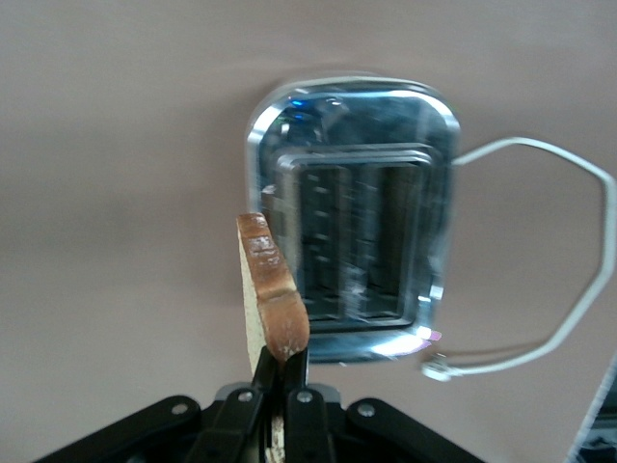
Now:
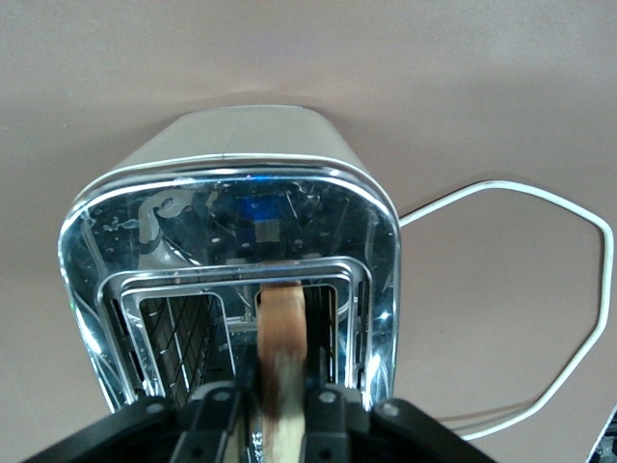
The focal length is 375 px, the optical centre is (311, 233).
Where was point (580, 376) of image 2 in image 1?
[587, 316]
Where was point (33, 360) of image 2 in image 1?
[145, 276]
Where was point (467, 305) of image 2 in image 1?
[491, 244]
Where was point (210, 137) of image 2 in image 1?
[334, 78]
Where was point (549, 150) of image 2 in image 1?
[559, 114]
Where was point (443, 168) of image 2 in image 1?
[476, 126]
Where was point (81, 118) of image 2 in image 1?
[211, 79]
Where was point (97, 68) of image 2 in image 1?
[228, 43]
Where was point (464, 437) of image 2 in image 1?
[485, 369]
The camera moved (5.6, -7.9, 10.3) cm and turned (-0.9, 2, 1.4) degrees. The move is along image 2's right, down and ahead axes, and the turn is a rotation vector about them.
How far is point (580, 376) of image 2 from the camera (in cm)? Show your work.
Match in image 1: (587, 316)
Lens distortion: small
With the camera's turn undone = (587, 316) rotated by (0.9, -2, -1.4) degrees = (568, 301)
Shift in y = 301 - 376 = -75 px
Pixels from centre = 301 - 233 = 68 px
Depth = (focal length × move down - pixels from centre × move ahead) / shift = (375 × (-7.9) - 68 × 10.3) / (-75) = (-2962.5 - 700.4) / (-75) = -3662.9 / (-75) = 48.8 cm
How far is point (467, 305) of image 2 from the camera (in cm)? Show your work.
Match in image 1: (491, 244)
Lens distortion: small
With the camera's turn undone = (491, 244) rotated by (0.9, -2, -1.4) degrees = (475, 234)
Shift in y = 234 - 305 = -71 px
Pixels from centre = 234 - 233 = 1 px
Depth = (focal length × move down - pixels from centre × move ahead) / shift = (375 × (-7.9) - 1 × 10.3) / (-71) = (-2962.5 - 10.3) / (-71) = -2972.8 / (-71) = 41.9 cm
